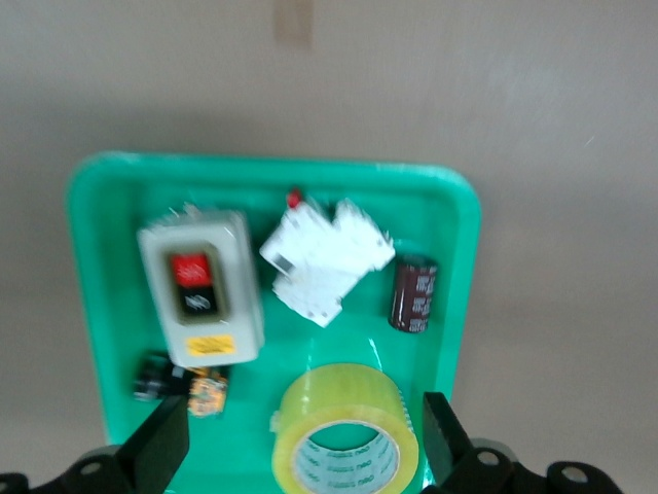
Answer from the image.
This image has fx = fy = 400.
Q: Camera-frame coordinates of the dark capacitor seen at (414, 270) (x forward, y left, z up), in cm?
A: [27.2, -5.6, -1.3]
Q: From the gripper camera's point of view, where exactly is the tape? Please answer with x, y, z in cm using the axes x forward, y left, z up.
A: [29.1, -0.7, -10.5]
